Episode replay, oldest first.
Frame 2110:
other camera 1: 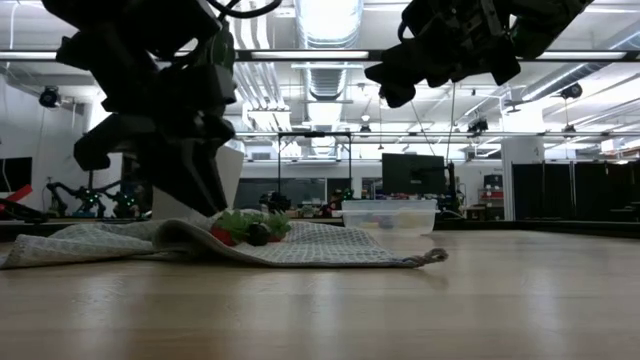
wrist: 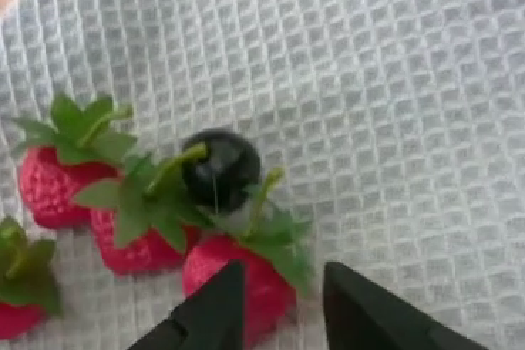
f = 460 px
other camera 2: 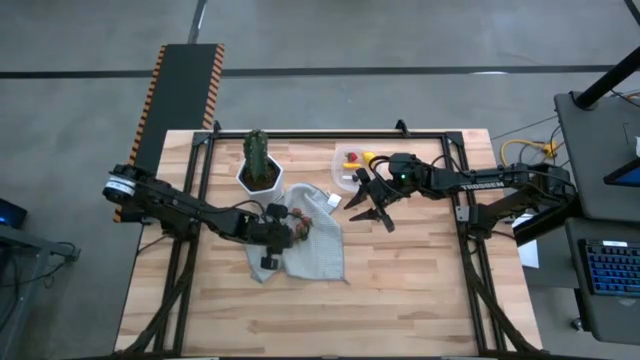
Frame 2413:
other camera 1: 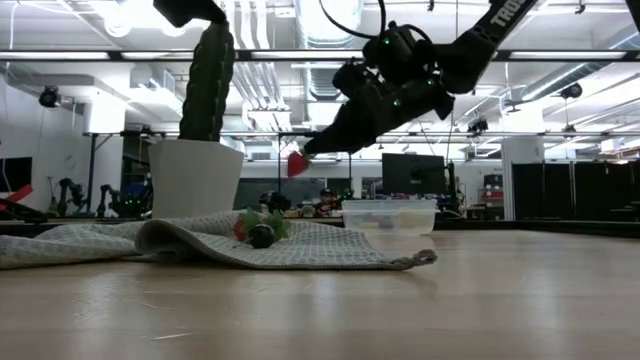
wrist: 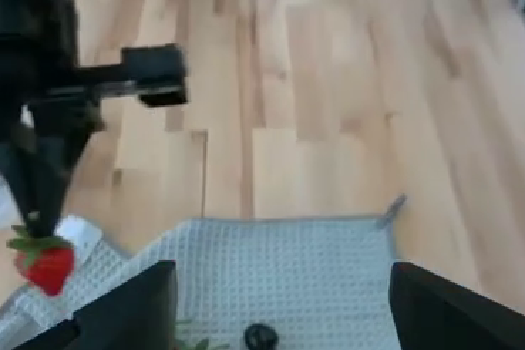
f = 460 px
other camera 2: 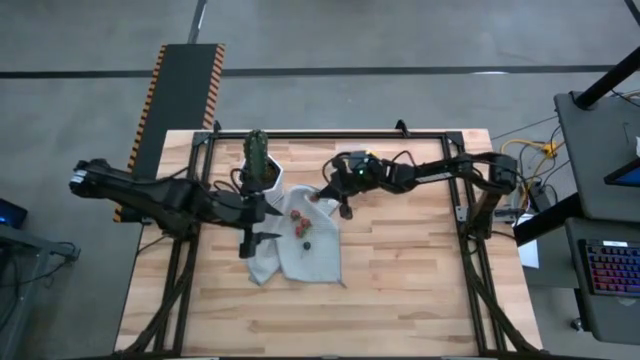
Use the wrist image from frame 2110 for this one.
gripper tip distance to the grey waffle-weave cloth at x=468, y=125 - 7.3 cm
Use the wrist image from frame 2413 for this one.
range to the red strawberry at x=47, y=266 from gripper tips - 20.1 cm
